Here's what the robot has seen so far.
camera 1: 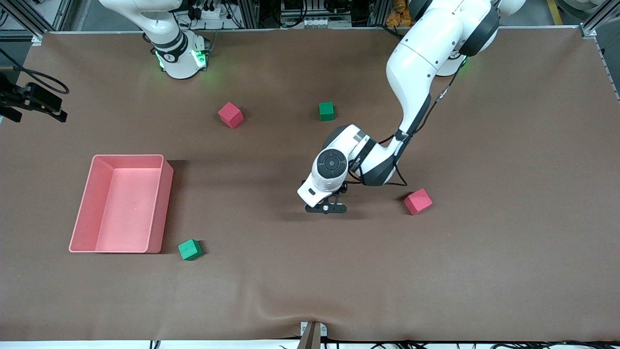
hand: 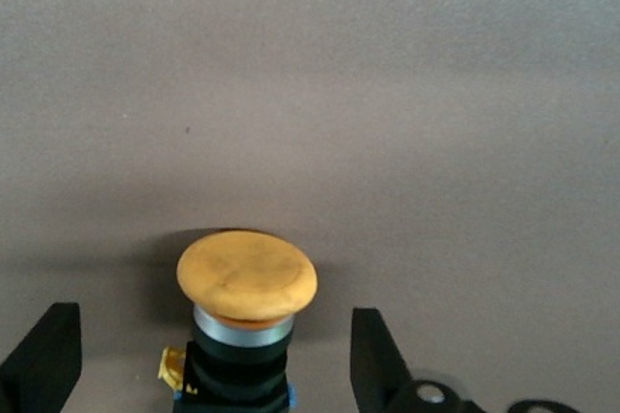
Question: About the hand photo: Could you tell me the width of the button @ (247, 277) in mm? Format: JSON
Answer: {"answer_mm": 38}

